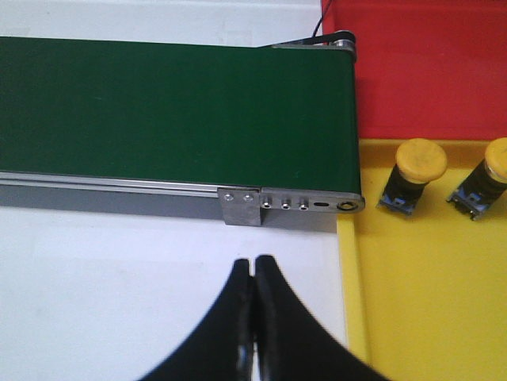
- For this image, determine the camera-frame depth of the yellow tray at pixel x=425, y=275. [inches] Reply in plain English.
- In camera coordinates, the yellow tray at pixel x=425, y=275 has a depth of 13 in.
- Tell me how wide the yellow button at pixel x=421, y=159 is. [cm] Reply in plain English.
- A gripper closing on the yellow button at pixel x=421, y=159 needs an opening of about 4 cm.
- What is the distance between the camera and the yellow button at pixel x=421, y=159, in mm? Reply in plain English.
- Along the camera's viewing axis, the yellow button at pixel x=421, y=159 is 300 mm out.
